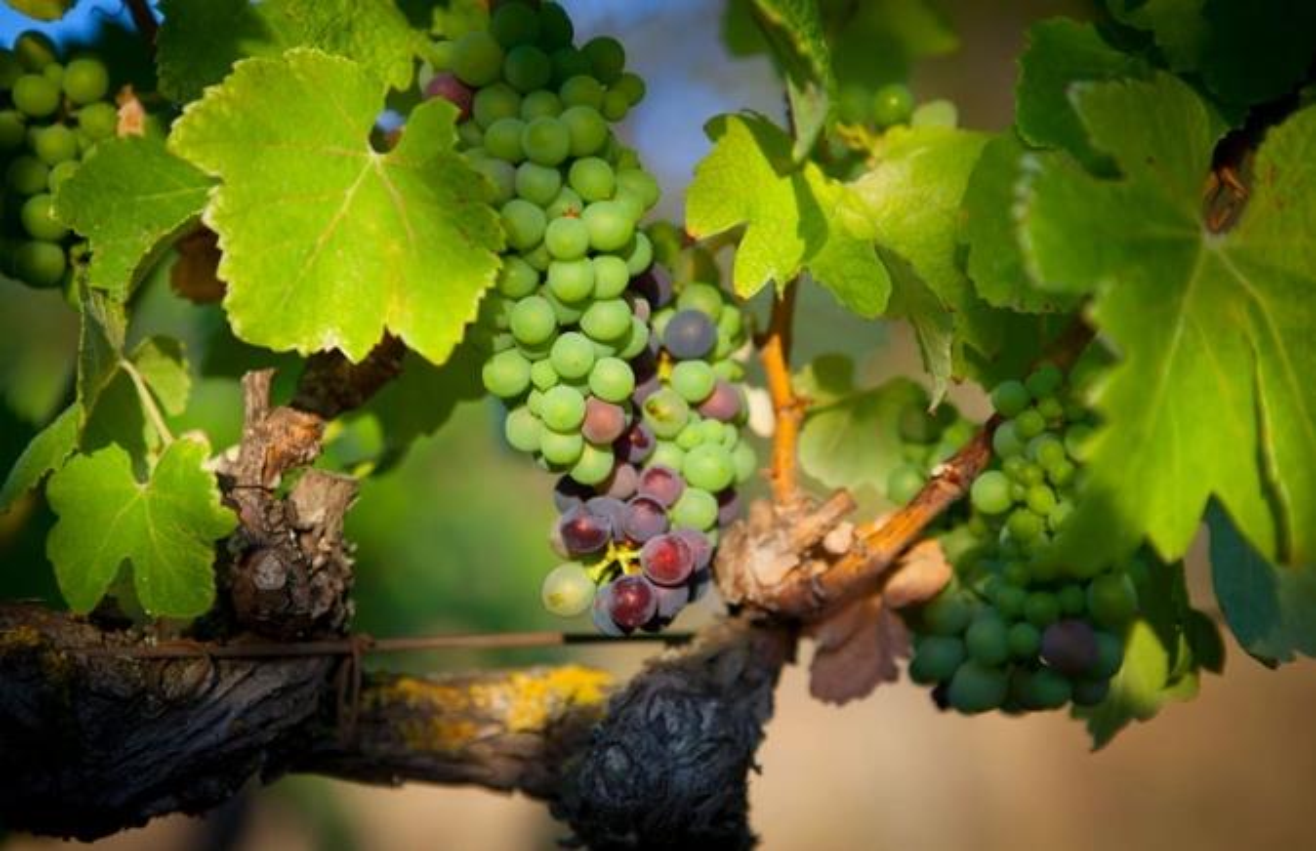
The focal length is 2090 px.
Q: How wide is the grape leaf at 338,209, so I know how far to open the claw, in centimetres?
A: ~11 centimetres.
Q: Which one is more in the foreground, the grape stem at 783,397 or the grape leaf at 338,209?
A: The grape leaf.
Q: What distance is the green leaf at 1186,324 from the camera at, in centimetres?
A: ~59 centimetres.
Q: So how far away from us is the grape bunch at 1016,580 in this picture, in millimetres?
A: ~734 millimetres.
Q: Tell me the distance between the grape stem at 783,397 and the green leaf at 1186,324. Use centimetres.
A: ~23 centimetres.
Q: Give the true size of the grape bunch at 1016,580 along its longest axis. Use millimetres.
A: ~121 millimetres.
